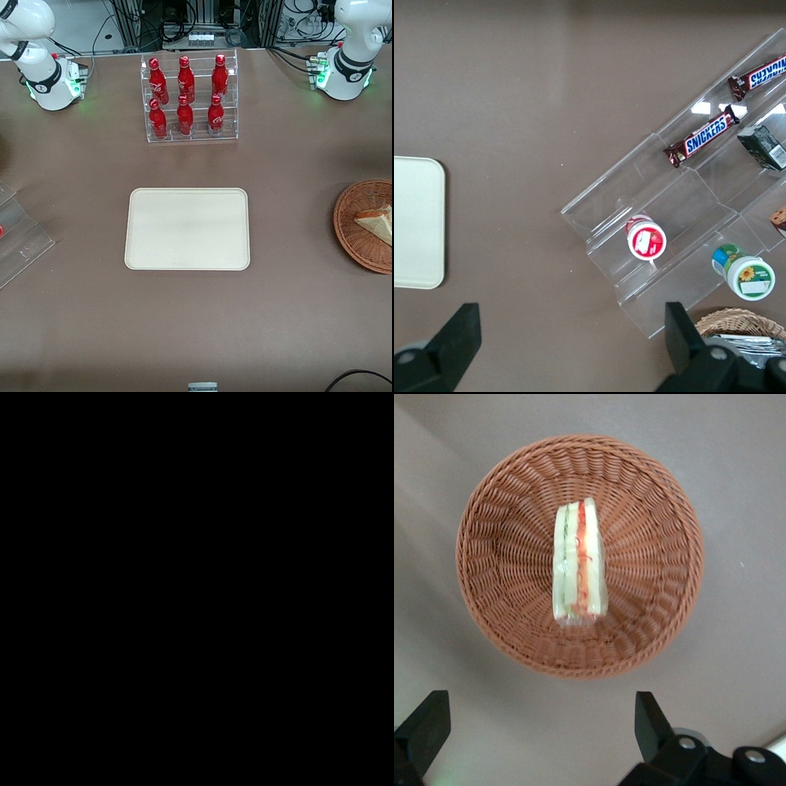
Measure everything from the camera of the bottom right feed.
The distance between the lens and the basket at (492, 614) is 42 cm.
To fit around the basket at (492, 614), the fingers should spread 29 cm.
